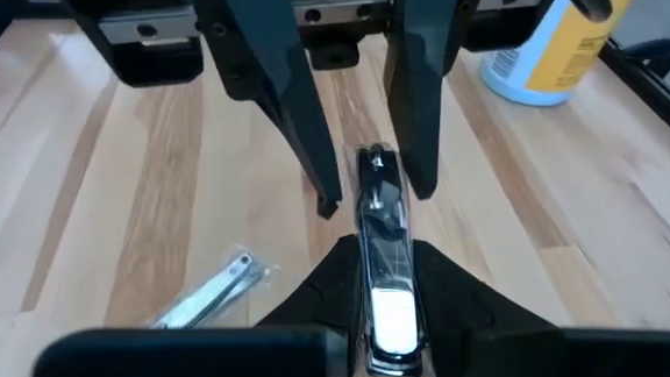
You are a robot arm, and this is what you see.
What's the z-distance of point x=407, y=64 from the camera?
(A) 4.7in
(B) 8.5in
A
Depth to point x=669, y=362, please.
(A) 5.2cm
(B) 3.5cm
B
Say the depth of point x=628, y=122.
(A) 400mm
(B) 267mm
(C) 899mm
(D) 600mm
A
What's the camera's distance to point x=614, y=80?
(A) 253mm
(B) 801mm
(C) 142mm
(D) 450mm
D
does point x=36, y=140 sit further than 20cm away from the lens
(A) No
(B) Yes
B
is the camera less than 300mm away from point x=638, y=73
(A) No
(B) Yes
A
